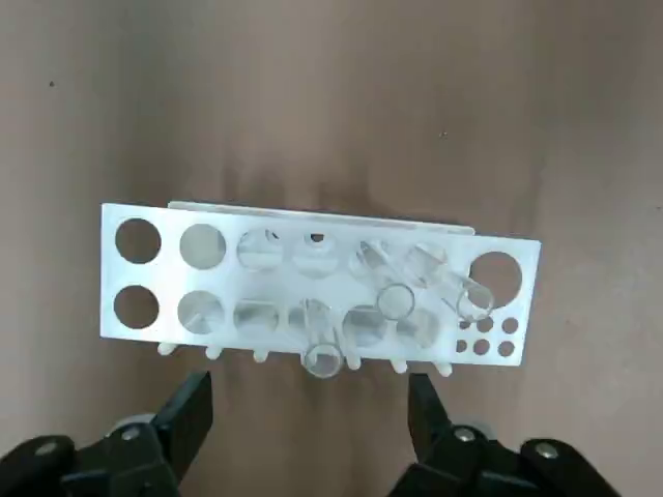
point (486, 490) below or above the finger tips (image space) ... below
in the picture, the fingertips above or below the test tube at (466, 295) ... below
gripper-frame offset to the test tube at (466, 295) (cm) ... right: 6.7 / up: 2.9 / forward: 2.9
